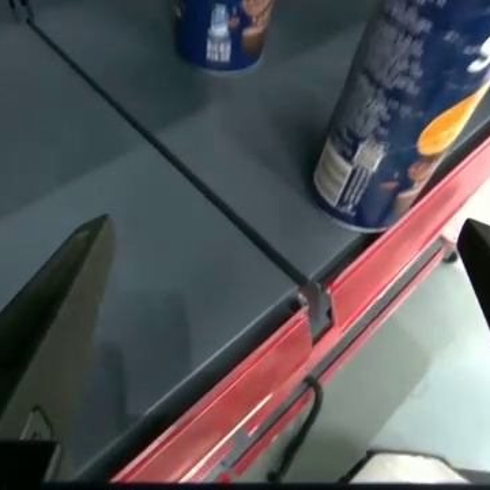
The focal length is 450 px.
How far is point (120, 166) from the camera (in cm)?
27.3
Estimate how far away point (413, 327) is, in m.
1.300
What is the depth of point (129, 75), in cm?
31.6
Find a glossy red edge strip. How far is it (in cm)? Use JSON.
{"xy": [183, 455], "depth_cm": 21.0}
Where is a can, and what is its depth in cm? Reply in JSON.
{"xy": [437, 42], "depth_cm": 17.6}
